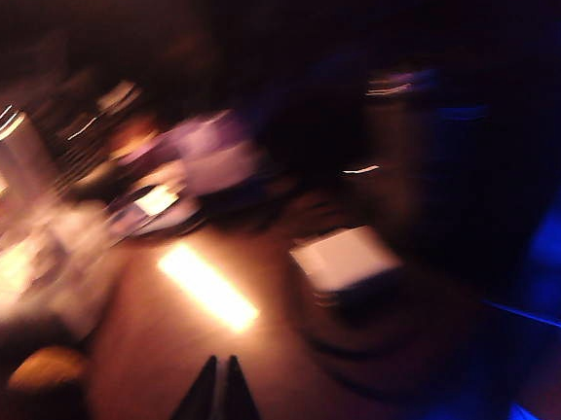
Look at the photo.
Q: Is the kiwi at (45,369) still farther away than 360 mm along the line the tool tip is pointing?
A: no
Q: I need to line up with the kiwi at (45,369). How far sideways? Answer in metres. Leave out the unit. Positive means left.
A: 0.193
